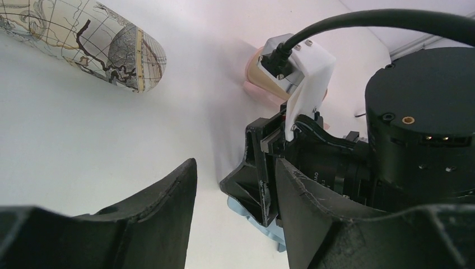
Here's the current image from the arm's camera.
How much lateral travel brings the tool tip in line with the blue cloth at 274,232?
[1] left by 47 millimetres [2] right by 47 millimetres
2
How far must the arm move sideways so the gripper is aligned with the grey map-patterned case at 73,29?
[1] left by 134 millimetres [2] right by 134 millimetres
1
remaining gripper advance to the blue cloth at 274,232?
19 millimetres
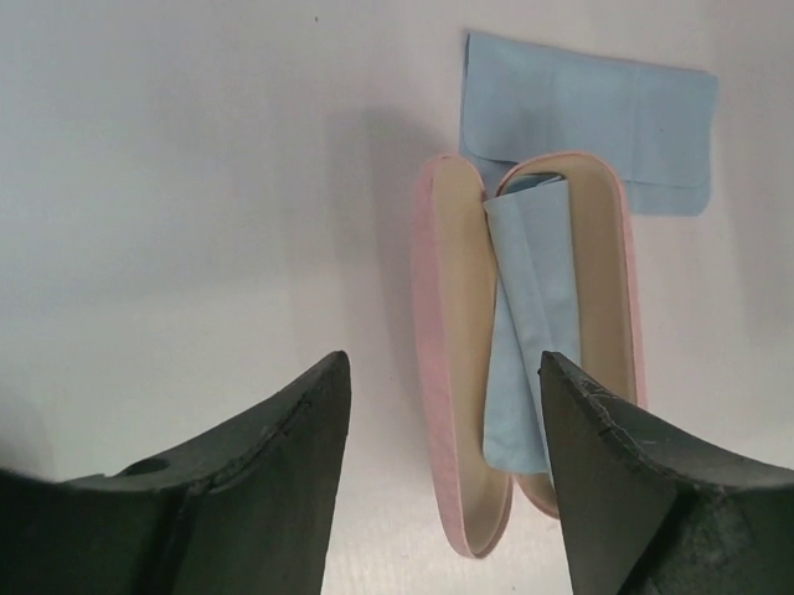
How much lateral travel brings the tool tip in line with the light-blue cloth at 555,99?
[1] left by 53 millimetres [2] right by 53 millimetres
2
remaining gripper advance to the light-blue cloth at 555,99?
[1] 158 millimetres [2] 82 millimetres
1
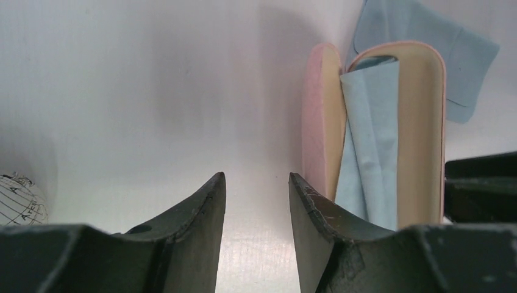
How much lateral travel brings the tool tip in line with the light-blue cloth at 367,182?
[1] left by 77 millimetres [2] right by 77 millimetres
2
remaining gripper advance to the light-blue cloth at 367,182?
17 millimetres
